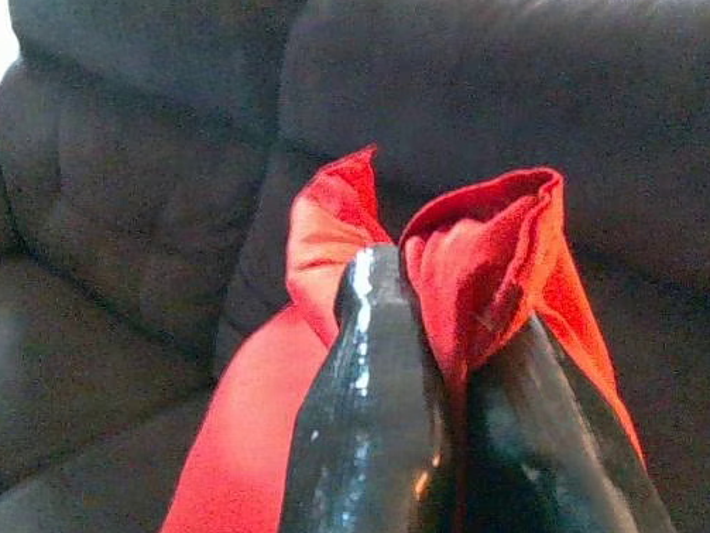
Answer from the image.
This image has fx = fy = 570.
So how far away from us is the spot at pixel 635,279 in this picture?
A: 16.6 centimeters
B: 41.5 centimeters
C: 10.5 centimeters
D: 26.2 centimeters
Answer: B
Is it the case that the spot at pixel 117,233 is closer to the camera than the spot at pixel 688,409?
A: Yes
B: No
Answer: B
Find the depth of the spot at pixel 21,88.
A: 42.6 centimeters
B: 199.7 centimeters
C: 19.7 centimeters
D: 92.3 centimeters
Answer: D
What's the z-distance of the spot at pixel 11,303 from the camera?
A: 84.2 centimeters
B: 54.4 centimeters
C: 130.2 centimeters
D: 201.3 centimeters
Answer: A
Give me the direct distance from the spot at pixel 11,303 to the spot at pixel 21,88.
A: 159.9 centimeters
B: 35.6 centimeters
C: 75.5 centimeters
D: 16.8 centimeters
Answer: B
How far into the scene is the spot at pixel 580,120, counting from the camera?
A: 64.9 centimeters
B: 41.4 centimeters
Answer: B
